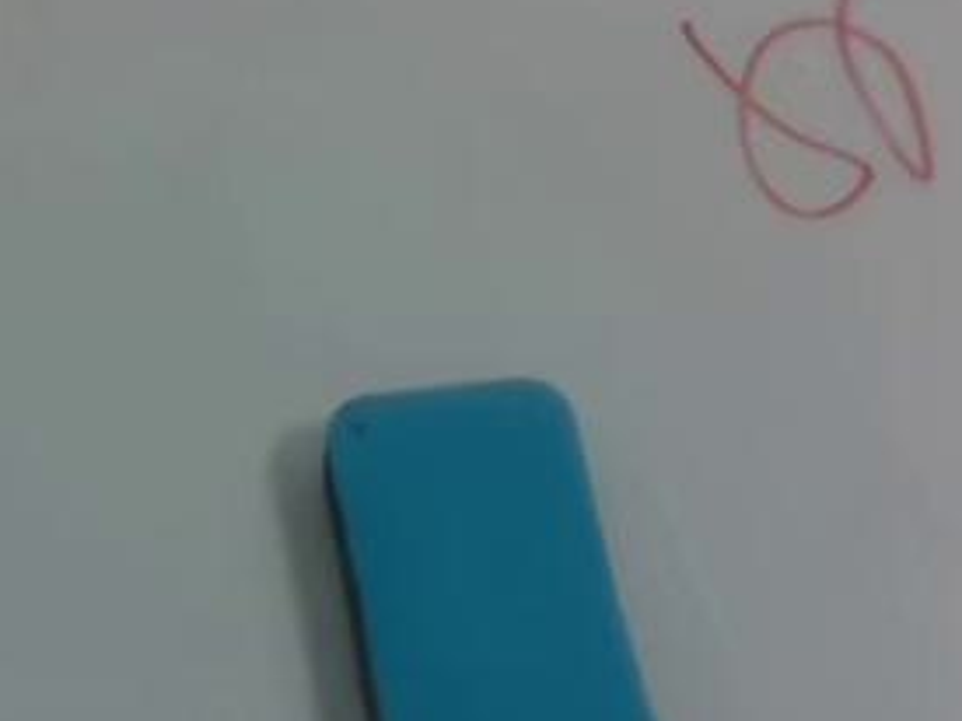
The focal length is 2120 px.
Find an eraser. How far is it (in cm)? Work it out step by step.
Position in the image: (498, 649)
Edges: (363, 676), (624, 624)
Apparent size = √((624 − 363)² + (676 − 624)²) = 266 px
Actual size ≈ 4.8 cm
Depth = focal length × actual size / apparent size = 2120 × 4.8 / 266 = 38.3 cm
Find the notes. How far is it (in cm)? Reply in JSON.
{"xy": [823, 78], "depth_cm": 46.0}
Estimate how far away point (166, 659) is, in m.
0.405
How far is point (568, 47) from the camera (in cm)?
46.6
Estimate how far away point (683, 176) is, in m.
0.451
